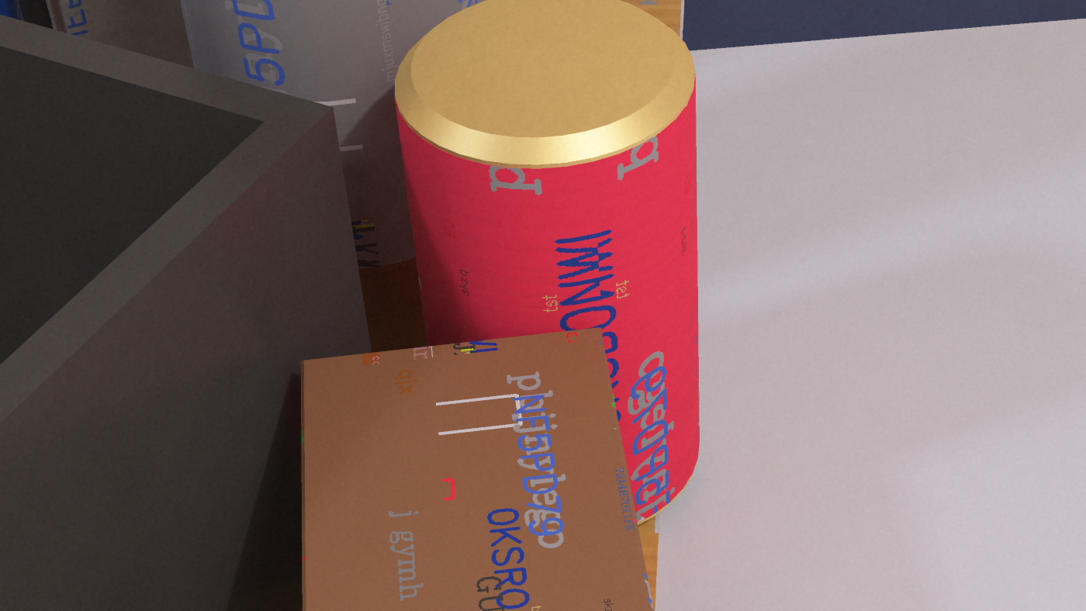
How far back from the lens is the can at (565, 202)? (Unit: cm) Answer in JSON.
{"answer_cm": 40.8}
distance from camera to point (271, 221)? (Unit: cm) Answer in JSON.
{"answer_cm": 40.9}
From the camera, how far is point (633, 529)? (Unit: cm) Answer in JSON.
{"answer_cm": 38.3}
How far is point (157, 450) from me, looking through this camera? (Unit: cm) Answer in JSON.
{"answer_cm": 39.5}
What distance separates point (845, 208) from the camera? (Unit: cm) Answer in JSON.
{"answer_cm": 57.8}
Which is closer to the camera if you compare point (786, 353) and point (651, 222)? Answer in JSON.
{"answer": "point (651, 222)"}
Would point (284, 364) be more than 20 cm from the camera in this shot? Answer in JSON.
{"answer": true}
